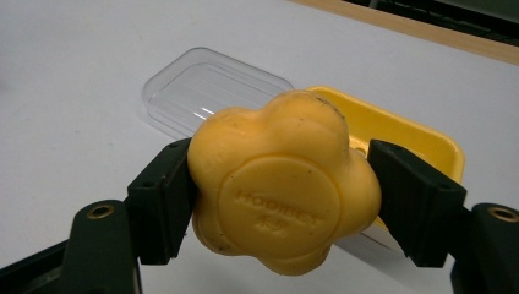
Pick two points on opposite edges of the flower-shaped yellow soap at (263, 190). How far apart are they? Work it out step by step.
Physical size ≈ 5.6 cm
Opposite edges: (195, 210), (366, 162)
Apparent size = √((366 - 195)² + (210 - 162)²) = 178 px
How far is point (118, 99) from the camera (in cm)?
26.3
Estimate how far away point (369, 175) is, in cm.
8.1
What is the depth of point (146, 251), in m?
0.07
